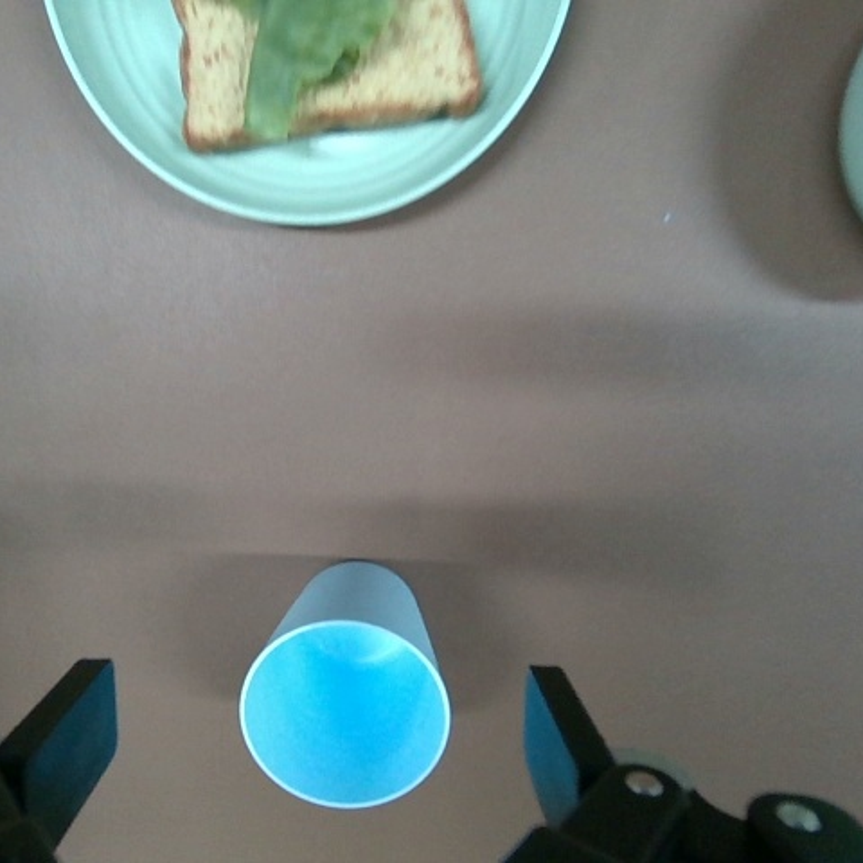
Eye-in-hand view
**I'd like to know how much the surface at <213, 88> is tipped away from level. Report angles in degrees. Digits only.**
3

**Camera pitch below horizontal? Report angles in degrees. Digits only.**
78

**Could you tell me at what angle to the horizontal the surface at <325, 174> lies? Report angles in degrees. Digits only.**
16

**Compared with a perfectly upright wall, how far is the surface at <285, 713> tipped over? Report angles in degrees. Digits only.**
4

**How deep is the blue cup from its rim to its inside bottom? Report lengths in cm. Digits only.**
7.9

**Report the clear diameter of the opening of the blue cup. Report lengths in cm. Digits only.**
7.3

